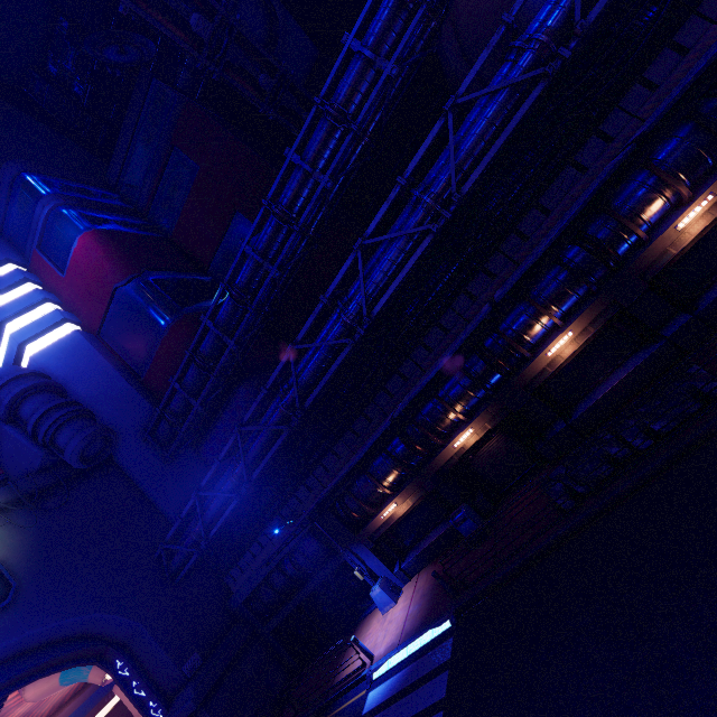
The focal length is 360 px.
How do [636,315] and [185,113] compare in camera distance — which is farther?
[185,113]

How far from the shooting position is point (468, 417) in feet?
48.3

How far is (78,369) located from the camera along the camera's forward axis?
84.9 ft

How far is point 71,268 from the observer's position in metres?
27.2

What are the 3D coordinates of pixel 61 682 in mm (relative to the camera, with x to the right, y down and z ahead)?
(-18927, 20638, 22812)

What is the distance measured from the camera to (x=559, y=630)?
795cm

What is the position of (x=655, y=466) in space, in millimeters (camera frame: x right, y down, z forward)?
(7383, 2683, 8898)

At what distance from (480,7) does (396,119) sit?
16.9 meters

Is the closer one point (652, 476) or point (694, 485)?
point (694, 485)

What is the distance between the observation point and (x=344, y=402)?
1739 cm

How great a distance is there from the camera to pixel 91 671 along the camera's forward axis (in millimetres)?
22000

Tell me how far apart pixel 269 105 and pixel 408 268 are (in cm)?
1753

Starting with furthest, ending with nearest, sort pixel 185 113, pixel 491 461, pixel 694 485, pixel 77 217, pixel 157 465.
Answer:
pixel 185 113 > pixel 77 217 > pixel 157 465 > pixel 491 461 > pixel 694 485

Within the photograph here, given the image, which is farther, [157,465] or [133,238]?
[133,238]

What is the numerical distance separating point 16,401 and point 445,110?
2686 centimetres

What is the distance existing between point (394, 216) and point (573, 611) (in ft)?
111

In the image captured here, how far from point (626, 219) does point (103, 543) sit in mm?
28884

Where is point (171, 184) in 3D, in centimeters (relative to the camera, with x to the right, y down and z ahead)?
(-1678, -1567, 3225)

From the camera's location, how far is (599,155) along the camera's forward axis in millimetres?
11188

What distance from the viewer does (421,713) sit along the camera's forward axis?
31.9 ft

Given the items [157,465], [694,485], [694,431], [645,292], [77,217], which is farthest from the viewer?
[77,217]

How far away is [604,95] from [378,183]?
88.3 feet

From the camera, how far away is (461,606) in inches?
457
